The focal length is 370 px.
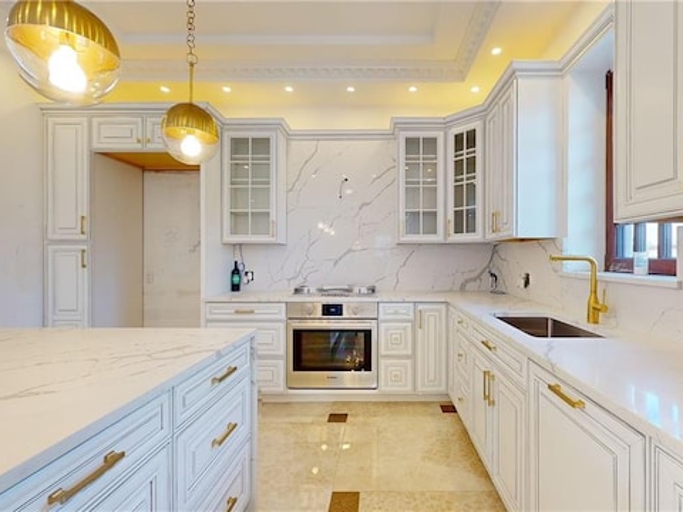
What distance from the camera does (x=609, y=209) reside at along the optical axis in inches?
82.8

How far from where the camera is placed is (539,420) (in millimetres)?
1285

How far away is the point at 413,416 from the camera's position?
283 cm

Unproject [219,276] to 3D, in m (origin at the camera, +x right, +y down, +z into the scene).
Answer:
(-1.06, 0.18, 3.47)

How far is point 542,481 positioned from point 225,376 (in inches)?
49.1

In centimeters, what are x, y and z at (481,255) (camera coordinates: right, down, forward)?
(139, -1, 354)

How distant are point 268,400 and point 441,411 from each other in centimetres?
144

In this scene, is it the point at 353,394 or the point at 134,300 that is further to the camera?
the point at 134,300

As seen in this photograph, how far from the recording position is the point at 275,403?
3201 millimetres

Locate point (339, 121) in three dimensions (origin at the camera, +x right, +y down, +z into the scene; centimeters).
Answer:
(0, -136, 379)

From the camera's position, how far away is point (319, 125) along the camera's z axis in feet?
12.5

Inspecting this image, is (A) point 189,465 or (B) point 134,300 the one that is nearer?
(A) point 189,465

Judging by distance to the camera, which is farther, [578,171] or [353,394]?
[353,394]

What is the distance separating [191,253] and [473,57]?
318 cm

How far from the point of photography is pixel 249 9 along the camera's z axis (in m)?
2.74

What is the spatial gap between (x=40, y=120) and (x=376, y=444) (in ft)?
12.0

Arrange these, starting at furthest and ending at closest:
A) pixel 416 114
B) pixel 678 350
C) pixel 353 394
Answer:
pixel 416 114 → pixel 353 394 → pixel 678 350

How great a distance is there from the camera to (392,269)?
367cm

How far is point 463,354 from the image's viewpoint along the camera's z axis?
251cm

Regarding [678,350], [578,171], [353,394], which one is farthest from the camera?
[353,394]

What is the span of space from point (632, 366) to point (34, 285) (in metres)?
4.03

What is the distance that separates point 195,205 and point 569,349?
3637mm

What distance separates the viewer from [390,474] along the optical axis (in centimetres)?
210
